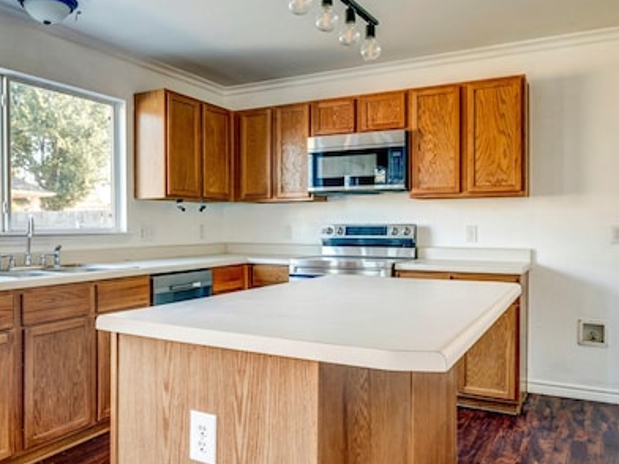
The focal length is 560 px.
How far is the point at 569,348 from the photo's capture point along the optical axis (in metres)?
3.82

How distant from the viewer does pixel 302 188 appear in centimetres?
436

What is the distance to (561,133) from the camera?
381 cm

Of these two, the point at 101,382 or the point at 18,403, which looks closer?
the point at 18,403

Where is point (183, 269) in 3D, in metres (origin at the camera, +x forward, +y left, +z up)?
(3.55, 0.81, -0.24)

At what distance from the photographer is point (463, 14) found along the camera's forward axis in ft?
10.7

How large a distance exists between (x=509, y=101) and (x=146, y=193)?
252 centimetres

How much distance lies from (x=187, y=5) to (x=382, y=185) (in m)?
1.80

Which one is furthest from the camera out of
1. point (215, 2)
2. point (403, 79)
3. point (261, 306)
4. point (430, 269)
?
point (403, 79)

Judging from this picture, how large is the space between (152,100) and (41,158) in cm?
91

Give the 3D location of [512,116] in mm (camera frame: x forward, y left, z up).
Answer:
(3627, -1284, 744)

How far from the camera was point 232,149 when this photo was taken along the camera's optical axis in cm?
457

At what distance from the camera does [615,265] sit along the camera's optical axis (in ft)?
12.2

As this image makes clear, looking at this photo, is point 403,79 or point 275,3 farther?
point 403,79

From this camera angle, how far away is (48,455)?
2.69 m

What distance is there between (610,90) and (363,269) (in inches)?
76.8

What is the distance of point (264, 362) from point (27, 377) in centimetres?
179

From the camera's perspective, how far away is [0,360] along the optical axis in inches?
94.7

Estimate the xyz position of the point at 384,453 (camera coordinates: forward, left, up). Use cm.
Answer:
(169, -21, -65)

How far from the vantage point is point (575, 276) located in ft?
12.5

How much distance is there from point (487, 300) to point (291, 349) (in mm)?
890

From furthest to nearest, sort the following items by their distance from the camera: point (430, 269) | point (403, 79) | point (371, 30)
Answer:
point (403, 79) > point (430, 269) > point (371, 30)

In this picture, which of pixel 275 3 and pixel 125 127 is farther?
pixel 125 127
